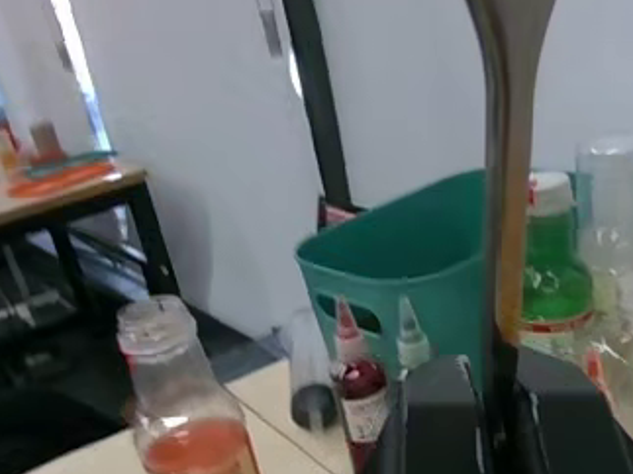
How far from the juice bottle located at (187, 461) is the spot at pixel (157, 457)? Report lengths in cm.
1.6 cm.
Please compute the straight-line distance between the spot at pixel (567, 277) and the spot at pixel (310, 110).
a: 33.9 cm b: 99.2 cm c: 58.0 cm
b
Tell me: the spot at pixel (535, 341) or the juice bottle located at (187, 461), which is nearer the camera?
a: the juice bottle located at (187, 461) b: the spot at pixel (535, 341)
a
